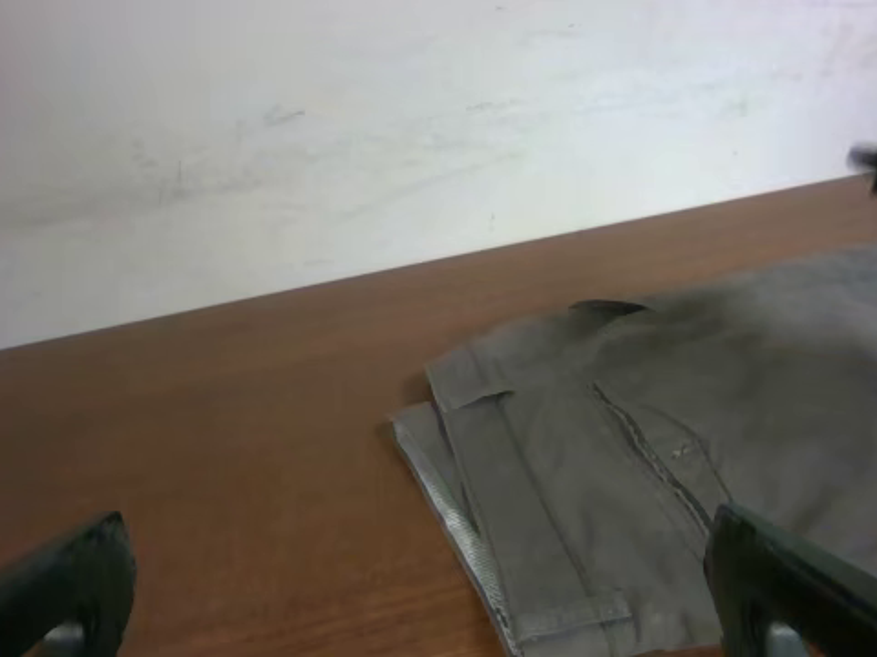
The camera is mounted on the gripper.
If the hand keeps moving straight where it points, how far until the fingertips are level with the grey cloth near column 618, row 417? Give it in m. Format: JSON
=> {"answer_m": 0.242}
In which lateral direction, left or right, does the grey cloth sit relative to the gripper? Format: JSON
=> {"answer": "right"}
